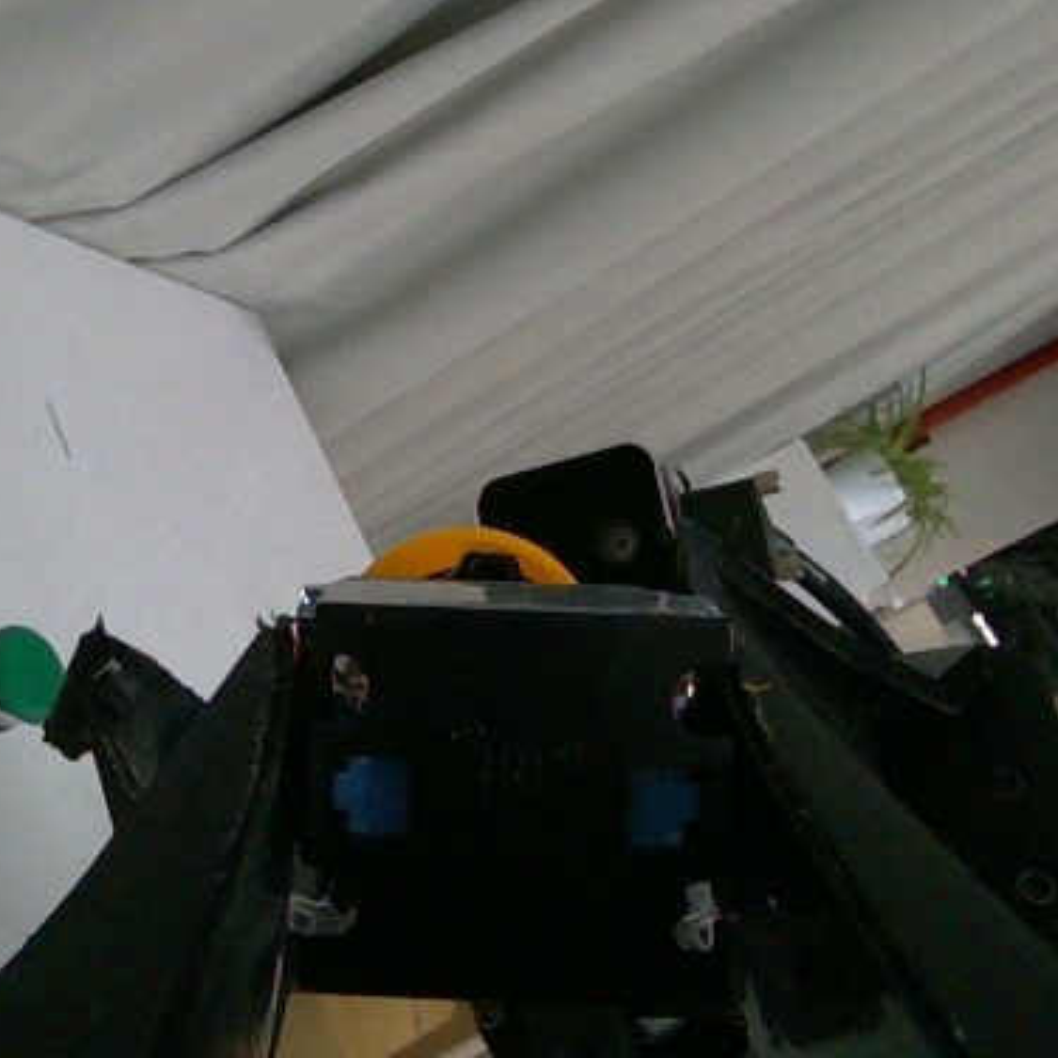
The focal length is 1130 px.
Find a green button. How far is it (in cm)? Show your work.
Position in the image: (23, 675)
Edge pixels: (3, 707), (39, 636)
Size in pixels = √((39 - 3)² + (707 - 636)²) = 80 px
Actual size ≈ 3.0 cm
Depth = focal length · actual size / size in pixels = 1130 · 3.0 / 80 = 42.4 cm
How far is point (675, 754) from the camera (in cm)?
8.5
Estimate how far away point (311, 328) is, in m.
1.024
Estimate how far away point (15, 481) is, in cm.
58.8
